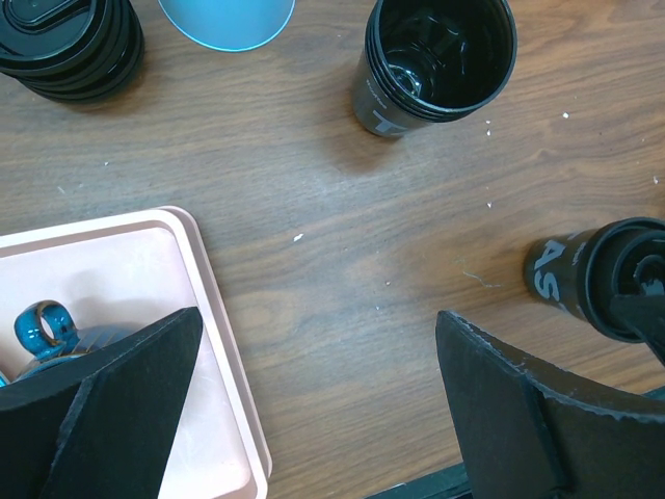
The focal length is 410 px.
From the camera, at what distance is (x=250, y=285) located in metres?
0.320

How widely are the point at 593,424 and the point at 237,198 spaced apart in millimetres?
291

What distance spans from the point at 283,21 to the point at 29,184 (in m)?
0.224

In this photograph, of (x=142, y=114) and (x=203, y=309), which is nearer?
(x=203, y=309)

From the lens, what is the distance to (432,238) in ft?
1.156

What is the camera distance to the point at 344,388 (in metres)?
0.337

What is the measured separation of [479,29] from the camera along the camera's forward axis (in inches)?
10.21

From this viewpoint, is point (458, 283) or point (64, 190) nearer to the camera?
point (64, 190)

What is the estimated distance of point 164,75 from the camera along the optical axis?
0.997ft

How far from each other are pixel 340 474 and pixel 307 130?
28.6 cm

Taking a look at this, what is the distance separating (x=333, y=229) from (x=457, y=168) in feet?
0.408

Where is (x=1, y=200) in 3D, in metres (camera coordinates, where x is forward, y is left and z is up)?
(0.282, 0.238, 0.037)

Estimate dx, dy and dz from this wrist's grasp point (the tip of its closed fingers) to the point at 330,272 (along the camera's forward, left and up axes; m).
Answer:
(0.185, -0.001, 0.008)

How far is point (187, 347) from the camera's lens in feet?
0.445

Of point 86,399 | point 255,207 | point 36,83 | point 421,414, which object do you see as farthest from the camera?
point 421,414

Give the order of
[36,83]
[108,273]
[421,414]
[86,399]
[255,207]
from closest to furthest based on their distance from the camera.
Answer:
[86,399], [36,83], [108,273], [255,207], [421,414]

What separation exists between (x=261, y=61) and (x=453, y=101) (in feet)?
0.503

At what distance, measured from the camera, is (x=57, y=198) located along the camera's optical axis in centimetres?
28.9

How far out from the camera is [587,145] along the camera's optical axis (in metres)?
0.385

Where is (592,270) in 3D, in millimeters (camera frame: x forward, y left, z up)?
(279, -176, -12)

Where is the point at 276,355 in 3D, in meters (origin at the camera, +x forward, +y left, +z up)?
(0.325, 0.050, -0.082)

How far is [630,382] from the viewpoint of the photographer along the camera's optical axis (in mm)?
400

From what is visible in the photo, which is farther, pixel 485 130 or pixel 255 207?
pixel 485 130

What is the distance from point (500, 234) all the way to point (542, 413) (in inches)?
12.35

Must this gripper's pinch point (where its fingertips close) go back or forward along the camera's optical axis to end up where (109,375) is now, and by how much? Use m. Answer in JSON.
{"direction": "back", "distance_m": 0.059}

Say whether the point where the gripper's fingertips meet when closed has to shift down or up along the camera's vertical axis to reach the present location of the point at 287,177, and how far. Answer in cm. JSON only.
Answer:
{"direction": "up", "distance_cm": 8.5}

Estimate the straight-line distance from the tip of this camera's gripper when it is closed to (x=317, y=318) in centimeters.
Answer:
18.6
